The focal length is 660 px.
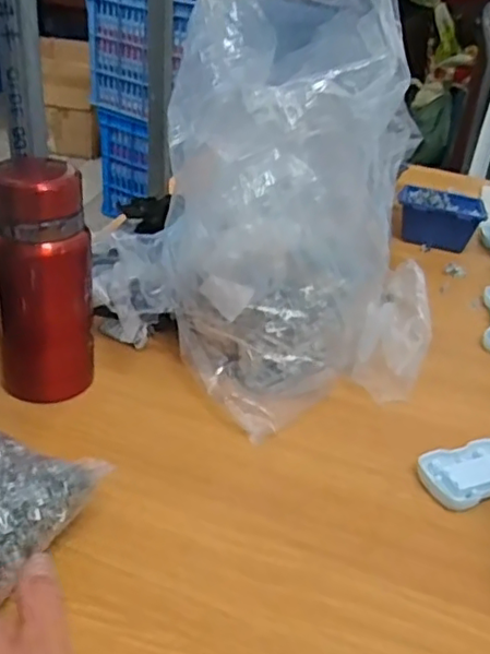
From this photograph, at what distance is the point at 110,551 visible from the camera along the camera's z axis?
1.518 feet

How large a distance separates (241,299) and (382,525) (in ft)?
0.746

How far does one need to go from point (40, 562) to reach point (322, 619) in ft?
0.649

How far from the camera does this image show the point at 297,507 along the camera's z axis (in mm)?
516

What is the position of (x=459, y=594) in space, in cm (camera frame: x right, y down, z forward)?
(15.1, 18.8, 46.8)

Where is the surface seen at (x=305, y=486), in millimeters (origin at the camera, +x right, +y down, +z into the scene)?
(49, 129, 536)

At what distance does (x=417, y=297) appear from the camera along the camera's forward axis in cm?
75.6

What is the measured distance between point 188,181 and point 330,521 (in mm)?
319

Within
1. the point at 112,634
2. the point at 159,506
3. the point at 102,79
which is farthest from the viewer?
the point at 102,79

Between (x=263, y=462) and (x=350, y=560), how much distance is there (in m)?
0.111

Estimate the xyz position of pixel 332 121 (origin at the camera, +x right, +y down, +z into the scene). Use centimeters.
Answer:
(6.3, -14.9, 48.3)

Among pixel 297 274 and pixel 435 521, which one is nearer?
pixel 435 521

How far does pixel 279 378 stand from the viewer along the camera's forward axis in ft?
2.046

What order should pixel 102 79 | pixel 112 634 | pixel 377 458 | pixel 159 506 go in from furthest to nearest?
pixel 102 79 > pixel 377 458 > pixel 159 506 > pixel 112 634

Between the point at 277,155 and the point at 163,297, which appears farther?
the point at 163,297

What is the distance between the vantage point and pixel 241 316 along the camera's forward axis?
1.988 ft

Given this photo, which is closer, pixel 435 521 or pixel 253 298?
pixel 435 521

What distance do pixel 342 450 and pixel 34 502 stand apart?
28.1 centimetres

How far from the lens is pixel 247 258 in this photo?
0.586 metres

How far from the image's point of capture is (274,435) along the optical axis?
58.1cm

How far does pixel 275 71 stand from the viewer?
0.640 m

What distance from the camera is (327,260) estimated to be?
1.998 feet

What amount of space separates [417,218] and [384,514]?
54.5 cm
